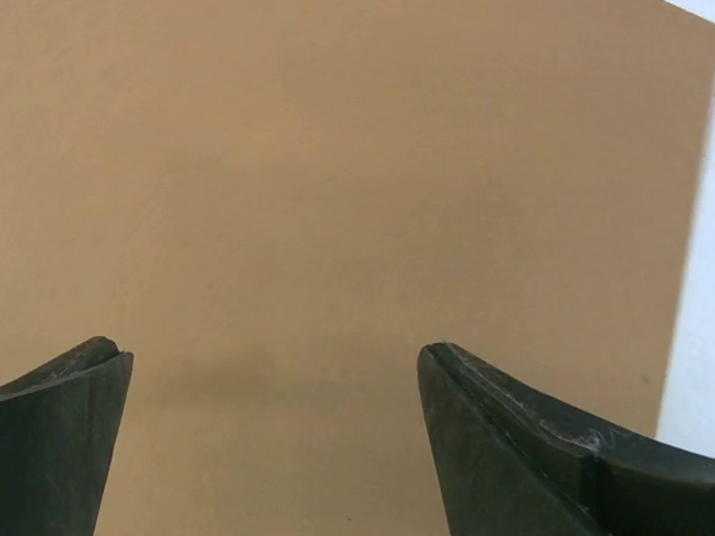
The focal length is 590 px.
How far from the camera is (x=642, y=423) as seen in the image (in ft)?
0.941

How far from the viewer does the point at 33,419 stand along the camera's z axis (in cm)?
9.0

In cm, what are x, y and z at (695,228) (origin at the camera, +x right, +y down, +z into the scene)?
(17.1, -2.0, 32.2)

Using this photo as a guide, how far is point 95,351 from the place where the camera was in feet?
0.414

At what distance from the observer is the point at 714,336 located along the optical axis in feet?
1.041

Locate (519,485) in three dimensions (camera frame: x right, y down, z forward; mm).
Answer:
(25, 34, 94)

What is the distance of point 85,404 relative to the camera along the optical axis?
0.113m

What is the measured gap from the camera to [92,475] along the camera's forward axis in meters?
0.118

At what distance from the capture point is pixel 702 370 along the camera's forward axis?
1.032 feet

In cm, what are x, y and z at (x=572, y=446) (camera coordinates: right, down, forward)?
(2.9, 2.4, 8.3)

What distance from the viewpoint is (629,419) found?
285 mm

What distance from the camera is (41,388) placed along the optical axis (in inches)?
3.73
